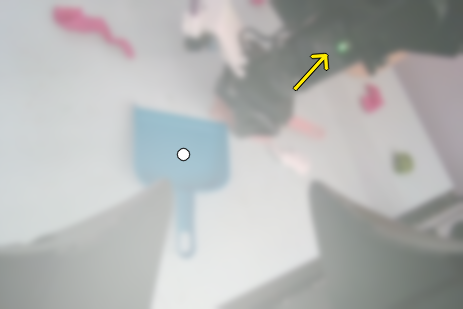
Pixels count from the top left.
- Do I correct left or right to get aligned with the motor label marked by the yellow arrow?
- Right.
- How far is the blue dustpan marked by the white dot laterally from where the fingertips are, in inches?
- 2.9 inches to the left.
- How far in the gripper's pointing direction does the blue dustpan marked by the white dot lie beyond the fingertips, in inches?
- ~5.7 inches.
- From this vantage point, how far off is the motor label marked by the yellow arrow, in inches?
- ~9.6 inches.
